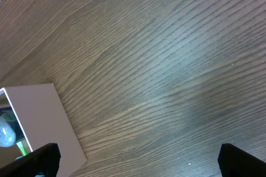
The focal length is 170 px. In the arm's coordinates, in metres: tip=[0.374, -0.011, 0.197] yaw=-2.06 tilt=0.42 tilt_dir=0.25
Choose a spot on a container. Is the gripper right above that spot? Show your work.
Container: at (50, 119)
Where the gripper would land: (171, 98)
Gap right in the image ≈ -0.222 m
Gap up in the image ≈ -0.045 m
Image right, in the arm's axes = (cos(yaw), sin(yaw)) = (cos(-2.06), sin(-2.06)) = (-0.470, -0.883)
Image up, in the arm's axes = (-sin(yaw), cos(yaw)) = (0.883, -0.470)
Move = gap right · image right + gap up · image up = -0.222 · (-0.470, -0.883) + (-0.045) · (0.883, -0.470) = (0.065, 0.217) m
Goal = tip + move = (0.374, -0.011) + (0.065, 0.217) = (0.439, 0.206) m
Distance to move = √(0.065² + 0.217²) = 0.227 m
Lined up (within 0.02 m)? 0.227 ≥ 0.02, so no
